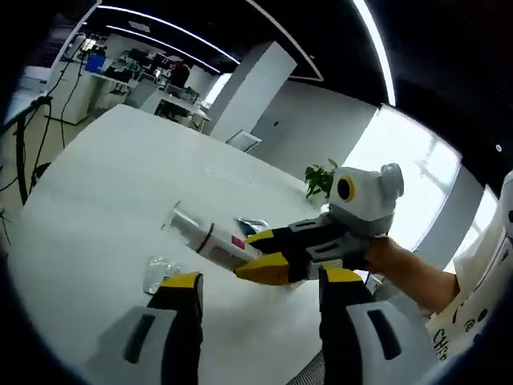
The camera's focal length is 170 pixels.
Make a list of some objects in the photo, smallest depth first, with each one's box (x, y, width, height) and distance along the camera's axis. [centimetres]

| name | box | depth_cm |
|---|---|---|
| clear plastic packet | [143, 256, 37, 39] | 18.3 |
| clear plastic packet | [236, 217, 33, 20] | 42.4 |
| green potted plant | [305, 159, 34, 46] | 110.6 |
| white desk | [140, 90, 70, 31] | 159.4 |

